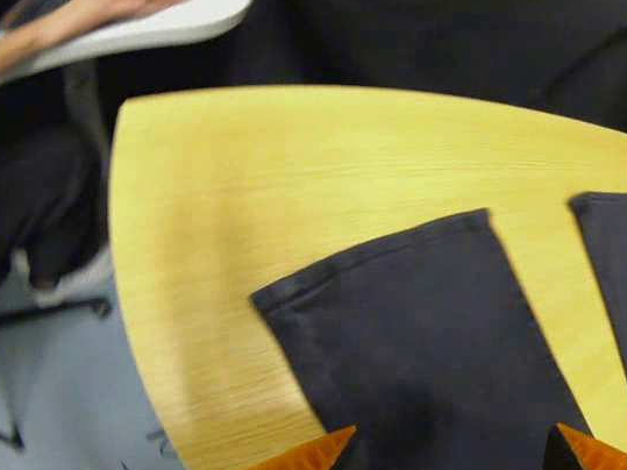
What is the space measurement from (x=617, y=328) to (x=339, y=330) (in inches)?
9.97

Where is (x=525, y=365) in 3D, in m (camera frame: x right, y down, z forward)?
(0.133, 0.097, 0.198)

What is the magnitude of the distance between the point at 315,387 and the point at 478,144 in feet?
0.795

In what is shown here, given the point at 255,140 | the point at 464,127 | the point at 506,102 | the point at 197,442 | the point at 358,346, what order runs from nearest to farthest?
the point at 197,442 < the point at 358,346 < the point at 255,140 < the point at 464,127 < the point at 506,102

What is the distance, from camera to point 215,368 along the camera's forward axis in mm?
168

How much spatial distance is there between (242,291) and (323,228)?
60mm

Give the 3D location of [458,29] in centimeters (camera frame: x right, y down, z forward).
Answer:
(23.3, -48.9, 62.0)

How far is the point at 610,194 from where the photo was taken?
30.8 cm

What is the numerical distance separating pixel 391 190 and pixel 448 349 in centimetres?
11.8

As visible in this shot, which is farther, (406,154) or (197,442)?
(406,154)

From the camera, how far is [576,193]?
0.970 ft

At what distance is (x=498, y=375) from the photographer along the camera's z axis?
191 mm

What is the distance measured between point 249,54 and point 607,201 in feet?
2.742

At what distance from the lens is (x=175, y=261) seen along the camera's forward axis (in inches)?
7.32

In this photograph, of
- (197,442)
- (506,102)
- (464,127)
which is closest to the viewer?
(197,442)

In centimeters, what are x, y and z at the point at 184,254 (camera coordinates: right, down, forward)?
(-6.9, 0.8, 18.9)

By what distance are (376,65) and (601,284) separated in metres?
0.758

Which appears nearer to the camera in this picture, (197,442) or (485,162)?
(197,442)

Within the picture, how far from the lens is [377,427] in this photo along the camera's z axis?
165 millimetres

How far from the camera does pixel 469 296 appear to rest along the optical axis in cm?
21.3

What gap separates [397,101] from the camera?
10.79 inches

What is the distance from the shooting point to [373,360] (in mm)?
182
